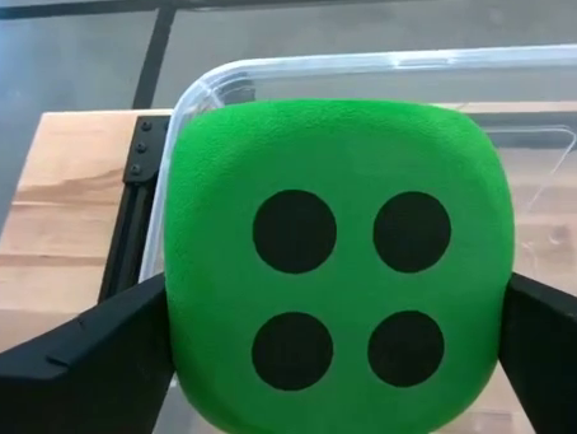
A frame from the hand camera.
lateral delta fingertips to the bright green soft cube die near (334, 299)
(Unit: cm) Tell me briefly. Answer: Roughly 0.3 cm left.
